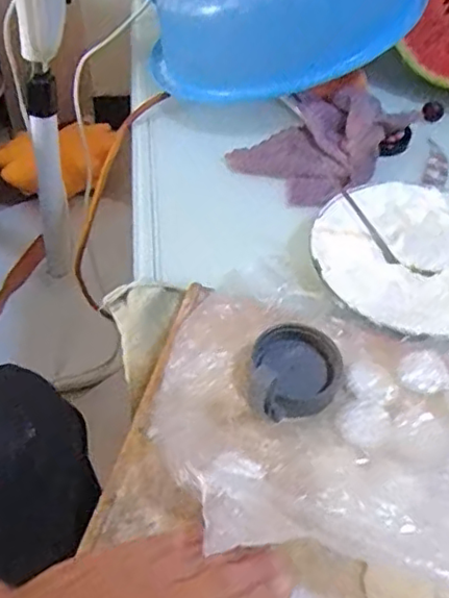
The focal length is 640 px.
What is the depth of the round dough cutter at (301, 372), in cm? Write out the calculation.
Opposite edges: (295, 323), (295, 419)
Actual size across the view: about 7.3 cm
Size in pixels = 419 - 323 = 96 px
Distance = focal length * actual size / size in pixels = 640 * 7.3 / 96 = 48.7 cm
